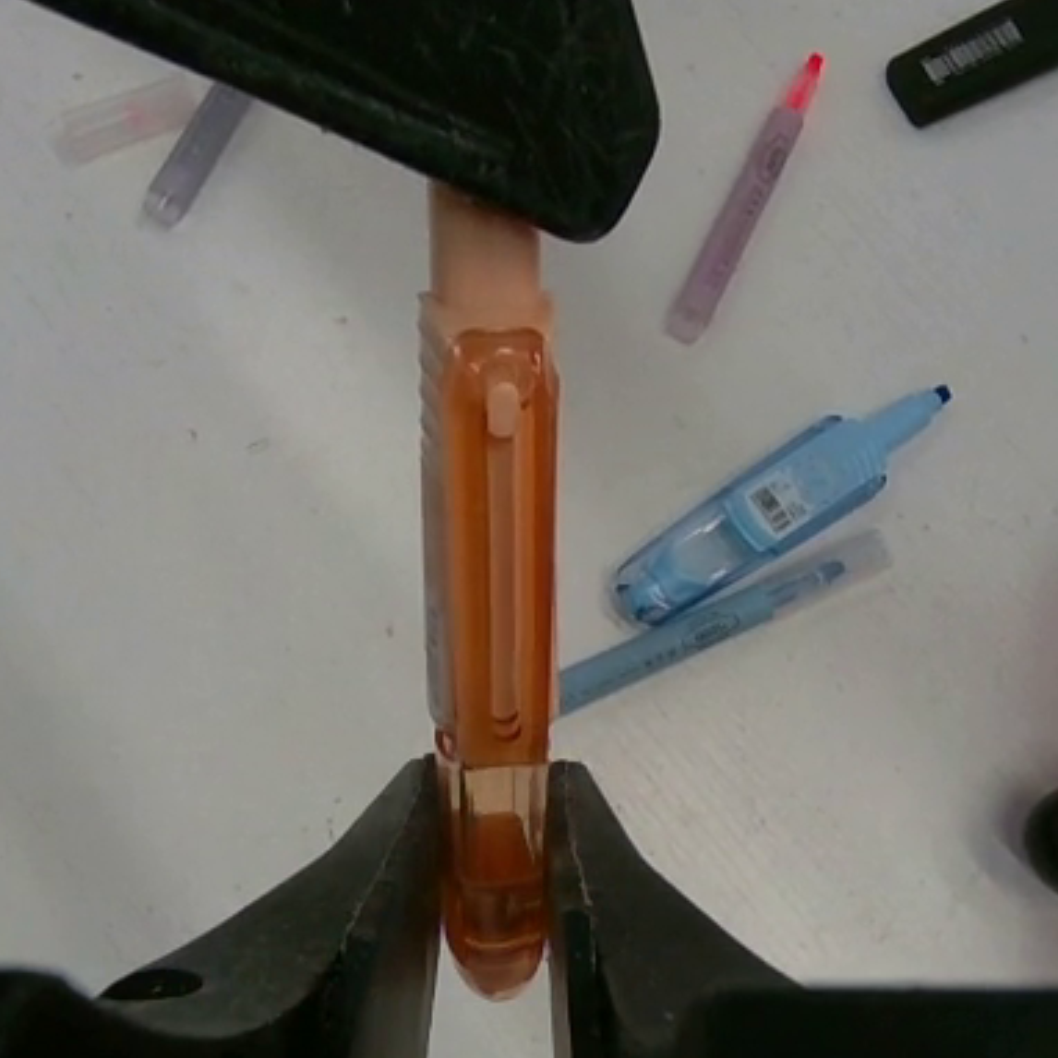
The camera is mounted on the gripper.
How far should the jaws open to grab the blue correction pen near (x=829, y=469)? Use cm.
2.5 cm
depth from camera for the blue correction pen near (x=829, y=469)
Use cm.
30.5 cm
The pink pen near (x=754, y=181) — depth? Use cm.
32.7 cm
